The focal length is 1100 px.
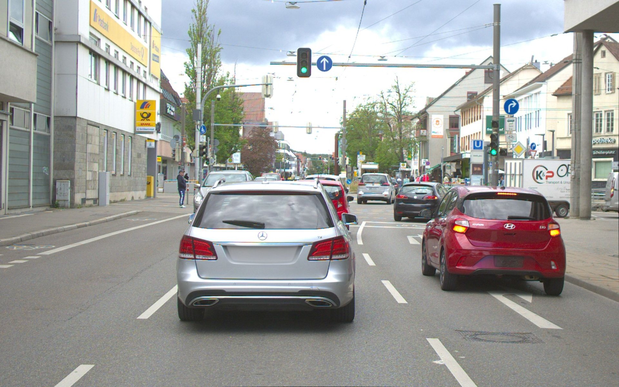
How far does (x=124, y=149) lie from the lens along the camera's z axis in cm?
5173

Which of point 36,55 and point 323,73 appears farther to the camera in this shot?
point 323,73

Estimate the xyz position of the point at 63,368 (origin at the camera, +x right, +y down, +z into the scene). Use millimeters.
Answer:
(-1955, 1423, 8844)

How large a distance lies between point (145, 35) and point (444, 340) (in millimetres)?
47897

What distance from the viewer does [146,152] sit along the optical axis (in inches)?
2282

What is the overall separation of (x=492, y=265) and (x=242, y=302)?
526 cm

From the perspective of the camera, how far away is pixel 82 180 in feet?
140

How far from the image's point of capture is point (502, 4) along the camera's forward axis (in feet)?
130

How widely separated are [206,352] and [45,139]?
102 ft

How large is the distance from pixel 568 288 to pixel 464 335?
404 cm

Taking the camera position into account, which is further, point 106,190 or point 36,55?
point 106,190

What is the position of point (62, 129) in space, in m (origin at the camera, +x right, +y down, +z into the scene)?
(-9.39, -2.29, 42.41)

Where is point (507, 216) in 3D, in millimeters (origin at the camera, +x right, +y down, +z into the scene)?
(2660, 362, 14698)

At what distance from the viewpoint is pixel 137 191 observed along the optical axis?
55.5 meters

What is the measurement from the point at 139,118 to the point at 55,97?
42.1 ft

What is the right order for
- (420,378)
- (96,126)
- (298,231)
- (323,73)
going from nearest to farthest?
(420,378)
(298,231)
(323,73)
(96,126)

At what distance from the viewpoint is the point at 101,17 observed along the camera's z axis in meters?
44.8

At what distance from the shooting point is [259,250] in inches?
403

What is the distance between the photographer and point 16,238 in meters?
24.6

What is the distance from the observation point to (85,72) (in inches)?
1676

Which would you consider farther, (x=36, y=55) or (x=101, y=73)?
(x=101, y=73)

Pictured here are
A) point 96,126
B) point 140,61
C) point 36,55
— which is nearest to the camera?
point 36,55

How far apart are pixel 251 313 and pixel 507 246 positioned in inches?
209
